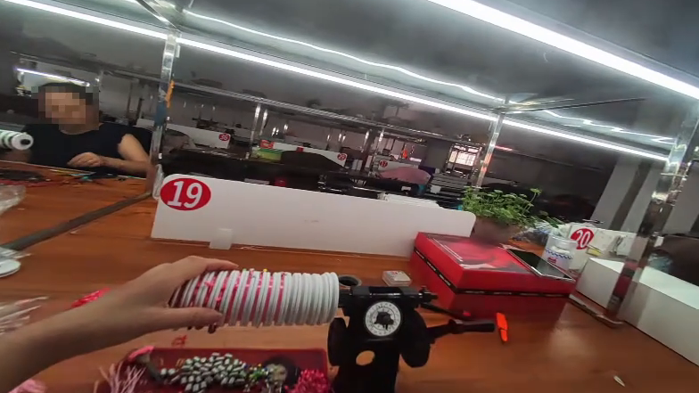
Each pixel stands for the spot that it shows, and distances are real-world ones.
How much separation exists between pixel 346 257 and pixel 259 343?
37.1 centimetres

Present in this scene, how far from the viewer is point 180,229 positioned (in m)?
0.72

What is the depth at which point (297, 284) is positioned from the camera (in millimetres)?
333

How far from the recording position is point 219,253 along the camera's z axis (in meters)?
0.72

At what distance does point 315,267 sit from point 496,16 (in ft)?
2.38

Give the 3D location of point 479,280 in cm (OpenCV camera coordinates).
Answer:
(26.5, 22.3, 58.6)

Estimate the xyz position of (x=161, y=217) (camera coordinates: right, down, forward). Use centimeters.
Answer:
(-43.3, 6.2, 71.0)

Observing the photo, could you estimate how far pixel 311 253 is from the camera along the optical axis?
0.80 metres

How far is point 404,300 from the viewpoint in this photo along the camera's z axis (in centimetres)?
38.9

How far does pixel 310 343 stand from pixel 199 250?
407 millimetres

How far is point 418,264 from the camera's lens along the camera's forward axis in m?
0.79

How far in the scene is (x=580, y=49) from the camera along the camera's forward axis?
1.281ft

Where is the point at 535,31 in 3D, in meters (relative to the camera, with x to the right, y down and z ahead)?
(0.278, -0.328, 0.368)

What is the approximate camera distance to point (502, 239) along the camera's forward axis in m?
0.89

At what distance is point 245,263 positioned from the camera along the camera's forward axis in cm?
68.5

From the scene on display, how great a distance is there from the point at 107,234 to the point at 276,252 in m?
0.40

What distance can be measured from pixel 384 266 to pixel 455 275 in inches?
8.51
